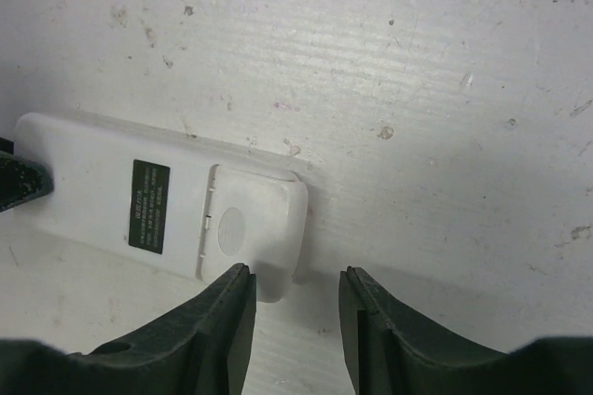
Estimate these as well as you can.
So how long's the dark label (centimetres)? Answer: 3.6
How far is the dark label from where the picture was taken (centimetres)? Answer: 16.2
